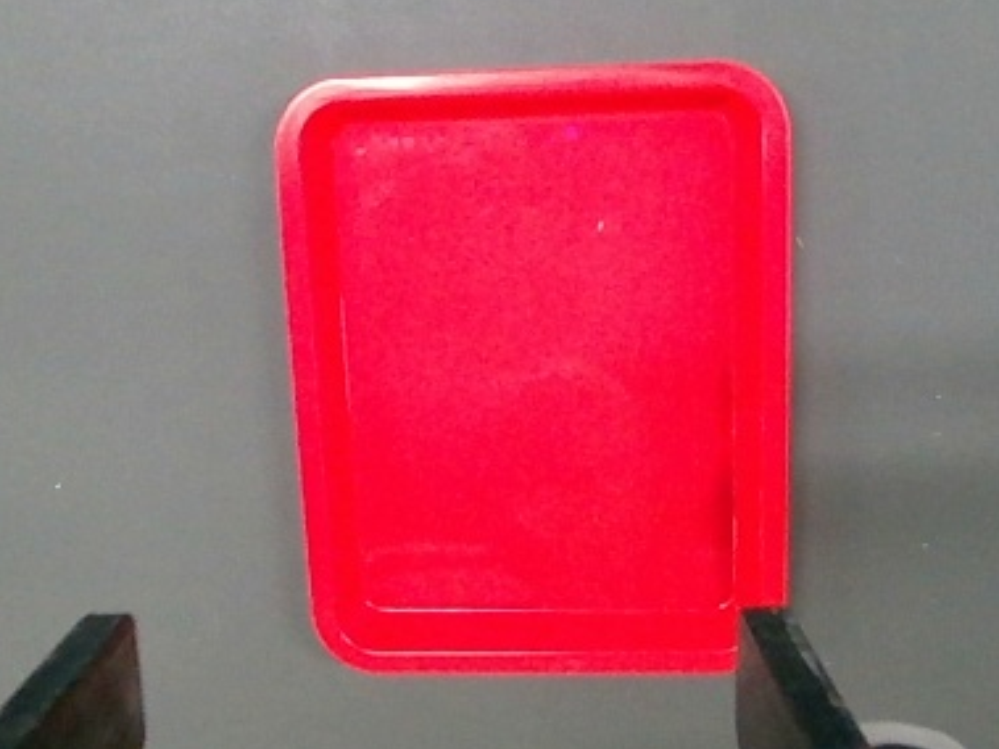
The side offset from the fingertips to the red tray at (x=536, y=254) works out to 26 millimetres right.
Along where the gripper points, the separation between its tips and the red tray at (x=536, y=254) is 401 millimetres.
